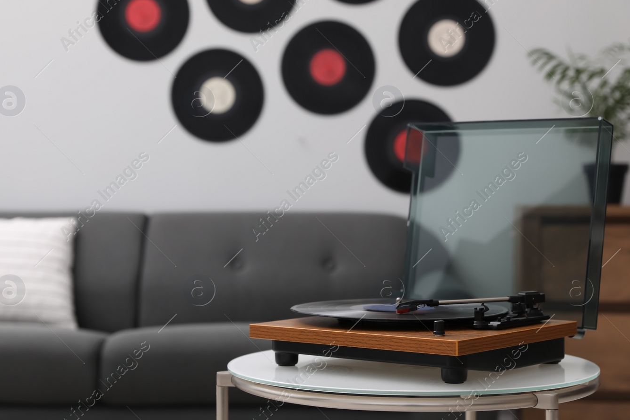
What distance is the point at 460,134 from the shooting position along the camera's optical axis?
1235 millimetres

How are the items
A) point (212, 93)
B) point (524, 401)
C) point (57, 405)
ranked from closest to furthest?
point (524, 401) < point (57, 405) < point (212, 93)

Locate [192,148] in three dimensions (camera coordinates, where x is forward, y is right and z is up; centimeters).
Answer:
(262, -51, 26)

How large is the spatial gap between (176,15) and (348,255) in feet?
4.09

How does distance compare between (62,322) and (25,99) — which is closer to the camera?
(62,322)

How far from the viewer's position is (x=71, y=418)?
1787 mm

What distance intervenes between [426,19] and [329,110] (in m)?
0.54

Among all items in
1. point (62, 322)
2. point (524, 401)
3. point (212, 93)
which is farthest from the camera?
point (212, 93)

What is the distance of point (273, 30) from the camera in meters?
2.64

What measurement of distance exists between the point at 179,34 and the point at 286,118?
1.89ft

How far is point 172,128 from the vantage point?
2627 millimetres

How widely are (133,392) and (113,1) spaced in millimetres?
1674

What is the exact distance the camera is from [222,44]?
264 cm

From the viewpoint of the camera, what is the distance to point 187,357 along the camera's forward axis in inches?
70.2

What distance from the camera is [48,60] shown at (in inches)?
104

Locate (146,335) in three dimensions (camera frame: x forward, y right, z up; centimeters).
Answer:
(188, -50, -37)

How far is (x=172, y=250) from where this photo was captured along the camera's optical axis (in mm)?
2333

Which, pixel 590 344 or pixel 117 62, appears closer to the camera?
pixel 590 344

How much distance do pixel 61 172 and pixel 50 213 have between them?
267 mm

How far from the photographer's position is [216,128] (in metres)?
2.62

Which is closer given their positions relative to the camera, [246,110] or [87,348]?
[87,348]

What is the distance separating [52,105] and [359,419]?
5.94ft

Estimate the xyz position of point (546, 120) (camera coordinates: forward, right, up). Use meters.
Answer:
(1.13, 0.41, 0.16)
